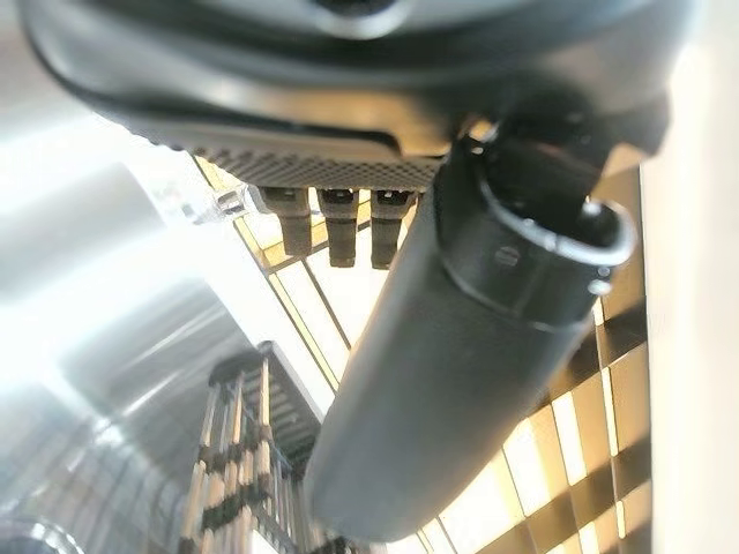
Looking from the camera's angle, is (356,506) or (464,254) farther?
(356,506)

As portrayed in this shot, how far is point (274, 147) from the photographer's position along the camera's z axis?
0.065 metres

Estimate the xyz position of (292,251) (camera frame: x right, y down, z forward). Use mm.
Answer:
(-40, -18, 153)

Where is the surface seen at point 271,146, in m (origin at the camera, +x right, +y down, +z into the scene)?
(-0.021, -0.027, 0.065)

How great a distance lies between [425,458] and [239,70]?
0.070m

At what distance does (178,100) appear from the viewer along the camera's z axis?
53 mm

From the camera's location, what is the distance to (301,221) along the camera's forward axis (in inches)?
5.32

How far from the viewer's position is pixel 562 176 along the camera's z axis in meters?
0.053

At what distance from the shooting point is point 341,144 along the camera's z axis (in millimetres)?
63

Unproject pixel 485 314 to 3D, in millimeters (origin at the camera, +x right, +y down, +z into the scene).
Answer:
(15, 3, 53)

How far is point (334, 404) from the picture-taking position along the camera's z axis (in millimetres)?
78

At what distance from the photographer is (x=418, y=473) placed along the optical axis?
6.9cm

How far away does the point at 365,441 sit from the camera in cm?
7.0

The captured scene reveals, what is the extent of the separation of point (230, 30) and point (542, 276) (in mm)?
51

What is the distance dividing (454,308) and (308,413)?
20.38 inches

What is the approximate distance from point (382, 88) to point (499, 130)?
1.9cm

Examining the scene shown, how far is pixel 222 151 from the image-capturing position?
2.64 inches

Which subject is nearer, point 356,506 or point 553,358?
point 553,358

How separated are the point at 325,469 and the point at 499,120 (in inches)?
3.12
